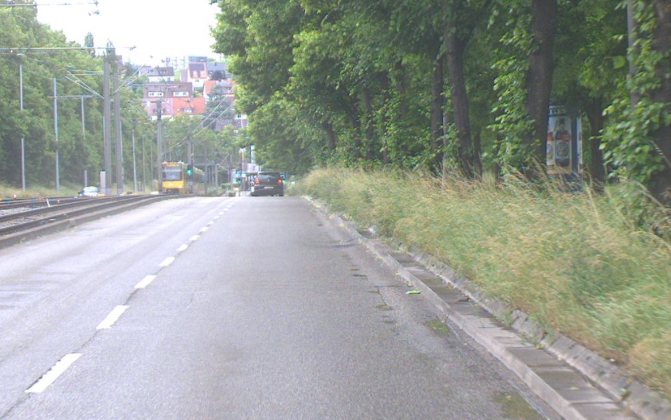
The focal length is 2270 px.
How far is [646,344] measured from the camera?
13015 mm

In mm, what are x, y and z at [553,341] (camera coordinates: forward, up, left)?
(16714, -958, -1602)

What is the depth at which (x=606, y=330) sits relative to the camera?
1464cm

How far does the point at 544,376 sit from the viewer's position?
47.6 feet

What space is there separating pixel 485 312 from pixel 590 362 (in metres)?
6.55

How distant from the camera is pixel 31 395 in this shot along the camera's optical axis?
47.4 feet

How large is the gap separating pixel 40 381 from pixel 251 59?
64.2m

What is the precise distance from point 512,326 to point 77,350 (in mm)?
3704

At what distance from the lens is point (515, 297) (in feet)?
66.3

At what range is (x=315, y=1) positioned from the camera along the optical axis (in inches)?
1699

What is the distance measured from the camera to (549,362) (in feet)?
50.3

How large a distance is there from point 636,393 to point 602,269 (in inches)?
114

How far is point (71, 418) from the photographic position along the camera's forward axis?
13058 mm

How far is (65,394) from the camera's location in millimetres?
14564

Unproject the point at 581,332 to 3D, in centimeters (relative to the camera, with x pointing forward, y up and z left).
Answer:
(1571, -84, -170)

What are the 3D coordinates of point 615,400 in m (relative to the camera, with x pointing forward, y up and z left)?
(12.90, -1.07, -1.59)
